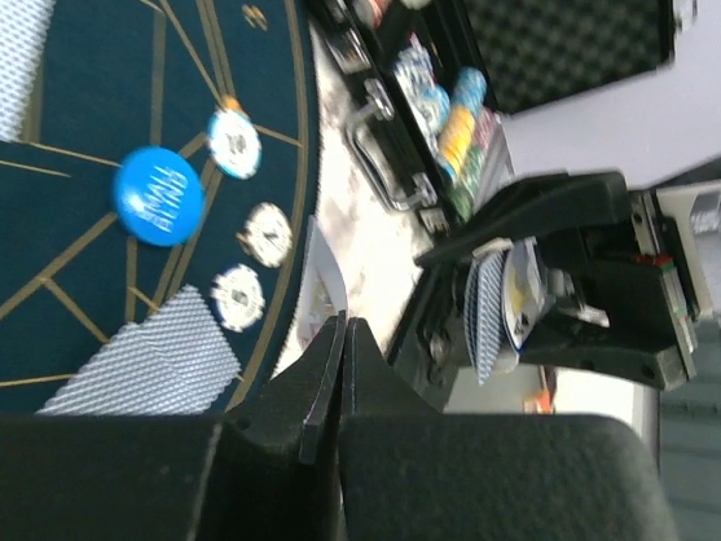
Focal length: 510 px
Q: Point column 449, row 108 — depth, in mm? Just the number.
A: 542
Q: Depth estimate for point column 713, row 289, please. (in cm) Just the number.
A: 17.8
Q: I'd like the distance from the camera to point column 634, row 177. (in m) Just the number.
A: 0.737
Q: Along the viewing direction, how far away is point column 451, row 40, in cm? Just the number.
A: 55.6
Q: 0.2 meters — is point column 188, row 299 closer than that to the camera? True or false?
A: False.
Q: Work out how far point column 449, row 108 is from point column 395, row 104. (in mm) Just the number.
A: 143
